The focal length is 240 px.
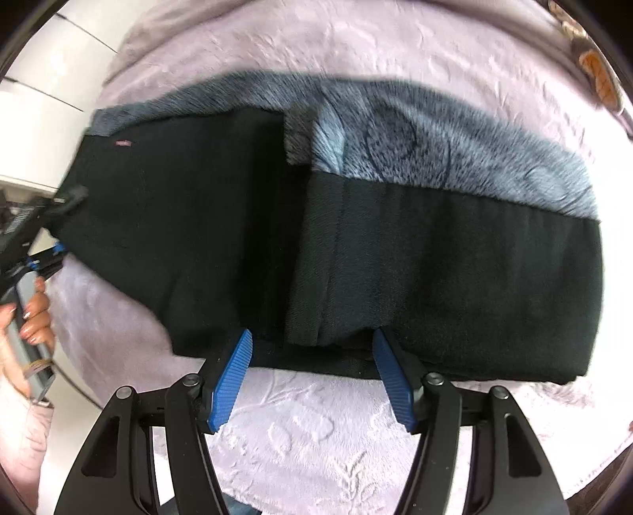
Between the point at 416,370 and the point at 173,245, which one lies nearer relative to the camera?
the point at 416,370

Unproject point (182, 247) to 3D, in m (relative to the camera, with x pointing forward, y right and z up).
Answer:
(0.144, -0.084, 0.015)

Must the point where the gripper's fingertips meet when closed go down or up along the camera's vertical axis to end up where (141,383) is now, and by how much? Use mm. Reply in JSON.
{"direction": "down", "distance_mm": 49}

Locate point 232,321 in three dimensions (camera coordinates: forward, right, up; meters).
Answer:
(0.134, -0.045, -0.029)

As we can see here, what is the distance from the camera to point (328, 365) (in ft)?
0.401

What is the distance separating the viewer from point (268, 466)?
0.361 ft

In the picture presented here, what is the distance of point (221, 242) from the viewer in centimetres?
14.0

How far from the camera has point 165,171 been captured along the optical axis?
0.154 meters

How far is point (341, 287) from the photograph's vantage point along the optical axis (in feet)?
0.381

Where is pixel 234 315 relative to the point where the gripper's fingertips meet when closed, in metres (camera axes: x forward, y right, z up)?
(0.005, -0.045, 0.011)

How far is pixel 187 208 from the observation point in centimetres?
14.6

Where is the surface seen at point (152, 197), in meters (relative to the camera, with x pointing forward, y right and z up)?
(0.152, -0.121, 0.056)

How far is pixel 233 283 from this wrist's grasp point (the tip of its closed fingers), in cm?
5.5

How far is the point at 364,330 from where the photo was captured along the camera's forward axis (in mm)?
116

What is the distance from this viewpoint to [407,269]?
0.117m

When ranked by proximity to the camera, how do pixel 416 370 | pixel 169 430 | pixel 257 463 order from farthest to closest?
pixel 257 463 > pixel 416 370 > pixel 169 430

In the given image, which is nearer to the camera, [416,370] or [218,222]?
[416,370]

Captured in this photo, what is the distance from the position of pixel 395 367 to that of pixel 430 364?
0.037 m

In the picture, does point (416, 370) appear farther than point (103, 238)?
No

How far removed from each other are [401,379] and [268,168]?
13.2 centimetres

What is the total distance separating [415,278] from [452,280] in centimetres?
2.0

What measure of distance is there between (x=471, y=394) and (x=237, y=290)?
0.127 meters

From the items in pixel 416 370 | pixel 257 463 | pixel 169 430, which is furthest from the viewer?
pixel 257 463

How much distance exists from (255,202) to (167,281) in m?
0.080

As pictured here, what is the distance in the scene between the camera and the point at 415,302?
0.114 metres

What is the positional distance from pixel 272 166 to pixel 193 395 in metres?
0.128

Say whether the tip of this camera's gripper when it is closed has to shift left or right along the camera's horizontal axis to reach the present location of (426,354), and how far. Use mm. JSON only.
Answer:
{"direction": "right", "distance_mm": 57}
